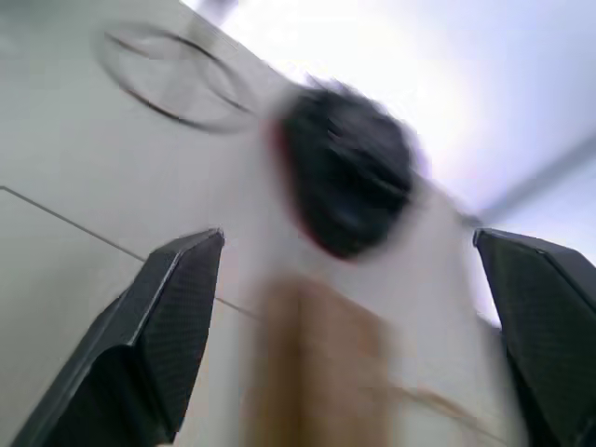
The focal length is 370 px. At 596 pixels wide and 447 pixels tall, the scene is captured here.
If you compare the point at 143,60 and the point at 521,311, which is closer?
the point at 521,311

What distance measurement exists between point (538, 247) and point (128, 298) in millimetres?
82

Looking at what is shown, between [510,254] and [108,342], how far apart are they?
8.6cm

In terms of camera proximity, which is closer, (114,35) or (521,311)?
(521,311)

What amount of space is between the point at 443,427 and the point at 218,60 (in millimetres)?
522

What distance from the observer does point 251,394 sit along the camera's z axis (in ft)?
0.82

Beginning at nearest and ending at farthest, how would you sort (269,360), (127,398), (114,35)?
(127,398) < (269,360) < (114,35)

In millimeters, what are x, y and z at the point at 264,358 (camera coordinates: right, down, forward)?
(-21, 100, 269)

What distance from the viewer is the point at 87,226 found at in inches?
10.36

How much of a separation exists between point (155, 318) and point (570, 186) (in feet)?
3.28

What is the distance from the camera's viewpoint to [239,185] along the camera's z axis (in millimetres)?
387

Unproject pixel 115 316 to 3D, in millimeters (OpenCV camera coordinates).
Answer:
(-30, 16, 61)

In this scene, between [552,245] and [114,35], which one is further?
[114,35]

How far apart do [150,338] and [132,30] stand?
482 millimetres

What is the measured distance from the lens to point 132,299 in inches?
2.51

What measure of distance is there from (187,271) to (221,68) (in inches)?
19.41

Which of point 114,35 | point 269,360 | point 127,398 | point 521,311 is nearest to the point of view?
point 127,398

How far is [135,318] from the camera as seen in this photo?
6.0cm

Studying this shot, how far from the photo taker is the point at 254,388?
253 millimetres

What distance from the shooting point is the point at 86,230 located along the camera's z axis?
261mm

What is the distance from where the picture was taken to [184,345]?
0.07 meters

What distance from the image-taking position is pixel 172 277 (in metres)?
0.07

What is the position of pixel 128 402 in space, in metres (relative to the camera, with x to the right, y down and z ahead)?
(-0.028, 0.030, 0.060)
